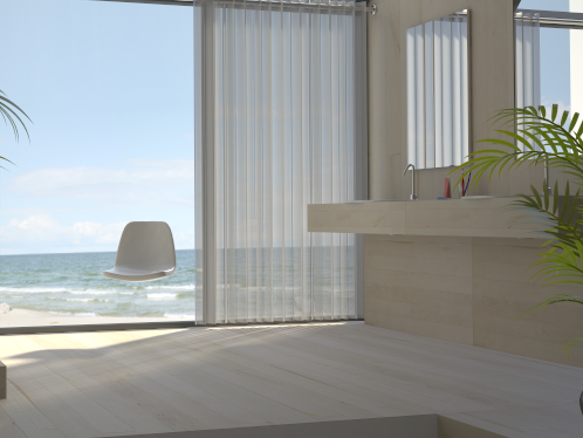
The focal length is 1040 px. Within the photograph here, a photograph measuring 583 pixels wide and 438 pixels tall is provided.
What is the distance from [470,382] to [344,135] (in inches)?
106

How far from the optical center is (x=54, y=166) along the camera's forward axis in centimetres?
1622

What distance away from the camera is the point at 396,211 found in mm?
5621

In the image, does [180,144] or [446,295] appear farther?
[180,144]

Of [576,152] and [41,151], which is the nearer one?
[576,152]

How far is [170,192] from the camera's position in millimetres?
16646

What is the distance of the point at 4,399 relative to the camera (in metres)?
3.87

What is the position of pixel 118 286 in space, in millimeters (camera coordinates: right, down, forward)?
(-2766, 1084, 16468)

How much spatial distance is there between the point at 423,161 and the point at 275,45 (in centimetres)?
121

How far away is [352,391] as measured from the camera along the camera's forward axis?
13.7 feet

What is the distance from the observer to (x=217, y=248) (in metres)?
6.50

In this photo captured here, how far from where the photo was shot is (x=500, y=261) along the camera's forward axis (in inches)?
215

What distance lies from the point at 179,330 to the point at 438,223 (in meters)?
1.89

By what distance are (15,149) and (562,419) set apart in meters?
13.6

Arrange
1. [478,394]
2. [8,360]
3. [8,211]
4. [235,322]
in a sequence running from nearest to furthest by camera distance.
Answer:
[478,394] → [8,360] → [235,322] → [8,211]

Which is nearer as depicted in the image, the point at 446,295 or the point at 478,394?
the point at 478,394

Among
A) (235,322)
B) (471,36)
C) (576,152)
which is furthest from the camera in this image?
(235,322)

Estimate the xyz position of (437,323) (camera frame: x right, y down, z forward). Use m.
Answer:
(0.81, 0.59, 6.01)

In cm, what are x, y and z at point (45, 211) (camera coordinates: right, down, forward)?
(-391, -12, 1617)

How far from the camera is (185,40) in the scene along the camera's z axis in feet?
54.7

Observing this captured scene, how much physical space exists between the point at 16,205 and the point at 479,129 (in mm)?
11516

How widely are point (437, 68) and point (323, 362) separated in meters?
2.08

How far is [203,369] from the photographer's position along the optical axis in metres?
4.73
